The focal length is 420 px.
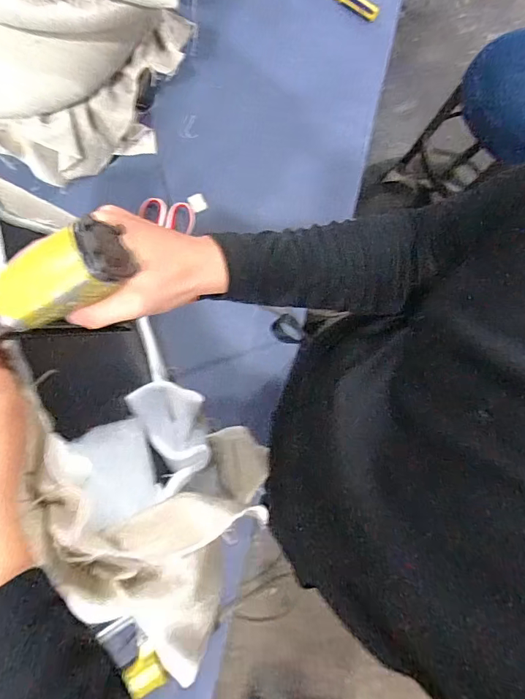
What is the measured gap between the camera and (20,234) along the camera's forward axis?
422mm

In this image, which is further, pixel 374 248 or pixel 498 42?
pixel 498 42

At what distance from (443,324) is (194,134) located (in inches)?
24.92

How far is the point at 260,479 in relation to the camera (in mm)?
704

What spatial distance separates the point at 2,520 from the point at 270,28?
1.009 meters

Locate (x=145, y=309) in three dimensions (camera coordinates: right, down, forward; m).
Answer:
(-0.084, -0.031, 0.296)

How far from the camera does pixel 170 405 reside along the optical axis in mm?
628

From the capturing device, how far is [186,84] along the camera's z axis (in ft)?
2.492

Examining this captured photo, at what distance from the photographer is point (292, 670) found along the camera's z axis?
1.503 metres

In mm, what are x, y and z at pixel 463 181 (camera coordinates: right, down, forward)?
(756, -647, 1578)

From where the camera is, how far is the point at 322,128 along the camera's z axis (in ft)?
2.681

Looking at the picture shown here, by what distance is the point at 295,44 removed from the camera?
2.719ft

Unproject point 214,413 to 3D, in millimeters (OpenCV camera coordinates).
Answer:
(-84, 99, 740)

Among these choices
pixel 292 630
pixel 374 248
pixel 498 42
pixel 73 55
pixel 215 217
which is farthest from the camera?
pixel 292 630

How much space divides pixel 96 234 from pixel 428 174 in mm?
1684

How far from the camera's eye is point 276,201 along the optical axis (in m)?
0.814

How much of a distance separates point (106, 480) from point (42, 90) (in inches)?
22.97

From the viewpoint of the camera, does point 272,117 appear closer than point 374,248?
No

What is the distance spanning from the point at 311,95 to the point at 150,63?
0.348m

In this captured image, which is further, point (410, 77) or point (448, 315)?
point (410, 77)

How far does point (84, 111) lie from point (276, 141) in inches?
14.92

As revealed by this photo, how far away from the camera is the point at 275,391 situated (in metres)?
0.762

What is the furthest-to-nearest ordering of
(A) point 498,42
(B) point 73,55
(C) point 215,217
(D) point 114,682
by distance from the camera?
(A) point 498,42 → (C) point 215,217 → (B) point 73,55 → (D) point 114,682
